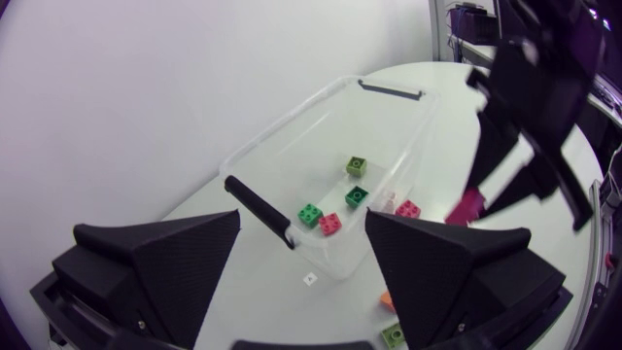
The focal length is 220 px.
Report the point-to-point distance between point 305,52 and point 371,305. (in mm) Somewhere around 643 millimeters.
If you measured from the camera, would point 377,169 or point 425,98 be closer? Point 425,98 is in front.
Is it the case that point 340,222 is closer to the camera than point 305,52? yes
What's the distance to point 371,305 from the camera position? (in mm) Estimated at 243 millimeters.
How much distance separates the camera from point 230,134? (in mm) Roughly 556 millimeters from the viewpoint.
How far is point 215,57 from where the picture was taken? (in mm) Around 453 millimeters.
